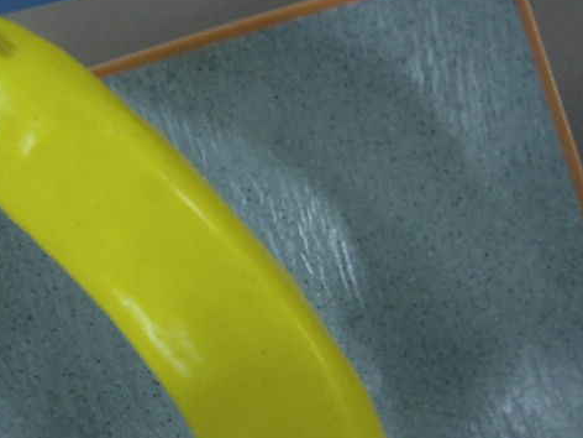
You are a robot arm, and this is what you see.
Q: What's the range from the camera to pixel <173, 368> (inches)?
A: Estimated at 5in.
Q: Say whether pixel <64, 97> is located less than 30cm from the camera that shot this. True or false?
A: true
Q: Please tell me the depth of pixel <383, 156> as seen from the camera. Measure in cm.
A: 18cm.
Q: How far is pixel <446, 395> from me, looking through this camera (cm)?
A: 19cm.
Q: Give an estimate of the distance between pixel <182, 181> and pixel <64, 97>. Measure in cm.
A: roughly 3cm
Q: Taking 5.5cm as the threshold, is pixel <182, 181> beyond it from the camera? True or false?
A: true
